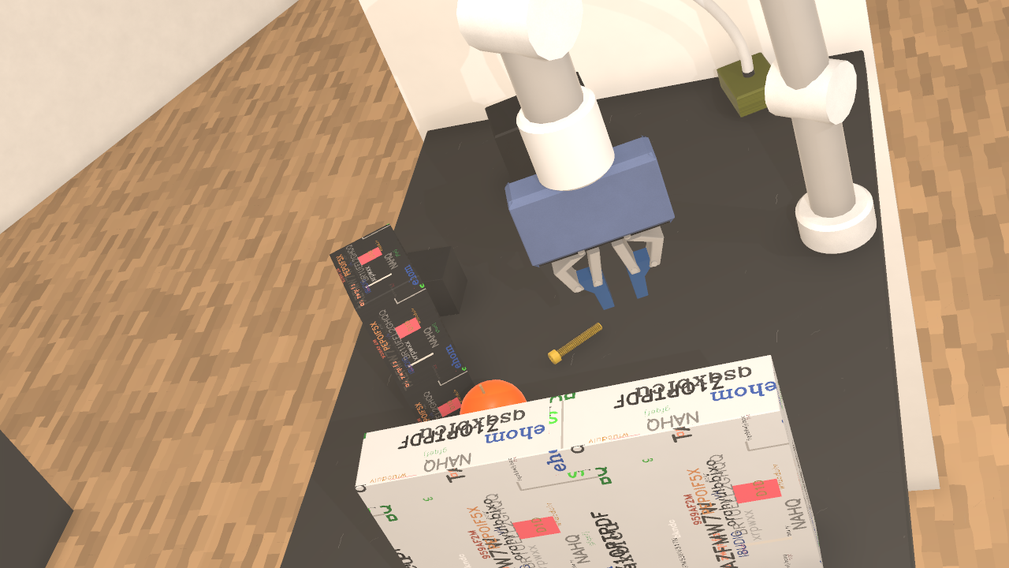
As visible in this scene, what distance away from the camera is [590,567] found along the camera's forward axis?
0.878 m

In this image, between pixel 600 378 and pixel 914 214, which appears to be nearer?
pixel 600 378

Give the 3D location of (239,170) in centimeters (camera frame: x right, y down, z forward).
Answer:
(-70.7, -30.3, 321.5)

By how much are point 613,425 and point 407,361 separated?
1.027 ft

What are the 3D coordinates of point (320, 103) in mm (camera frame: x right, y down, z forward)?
(-509, -498, 3337)

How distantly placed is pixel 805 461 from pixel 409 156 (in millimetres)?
2139

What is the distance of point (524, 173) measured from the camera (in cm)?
130.5

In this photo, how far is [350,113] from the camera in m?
3.243

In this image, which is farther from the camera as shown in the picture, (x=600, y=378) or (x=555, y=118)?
(x=600, y=378)

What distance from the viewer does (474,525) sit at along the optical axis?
0.850 metres

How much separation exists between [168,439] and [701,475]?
6.210 ft

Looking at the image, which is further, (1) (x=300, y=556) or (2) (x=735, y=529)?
(1) (x=300, y=556)

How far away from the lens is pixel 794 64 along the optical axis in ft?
3.240

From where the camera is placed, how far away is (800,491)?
31.87 inches

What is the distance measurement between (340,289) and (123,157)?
1158 millimetres

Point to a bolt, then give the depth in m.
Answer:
[573,343], 1.123 m

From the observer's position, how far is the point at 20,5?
10.704 feet

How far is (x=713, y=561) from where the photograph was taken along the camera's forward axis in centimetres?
86.6
